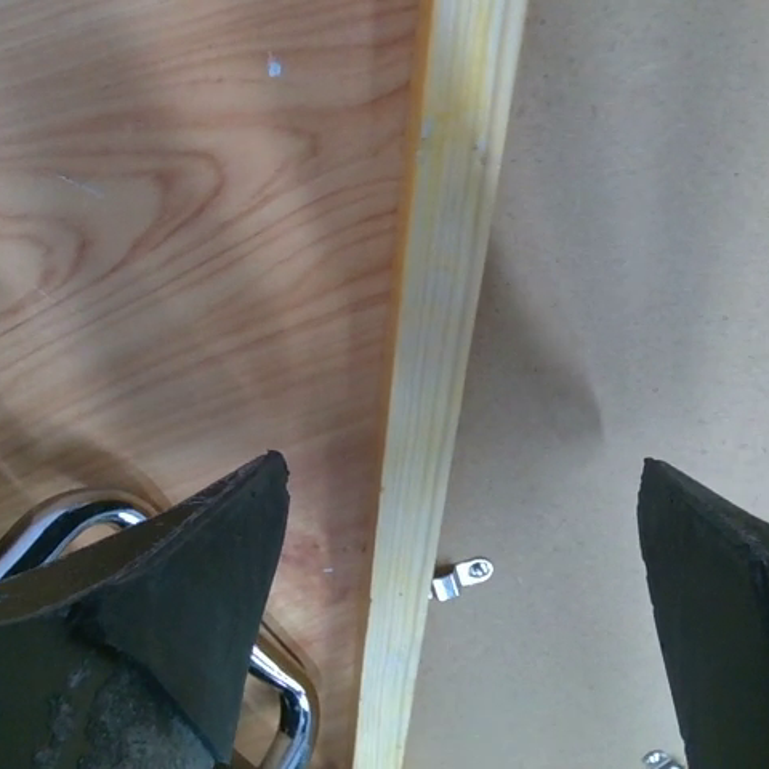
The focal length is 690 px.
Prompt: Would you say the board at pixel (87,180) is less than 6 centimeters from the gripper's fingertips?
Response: no

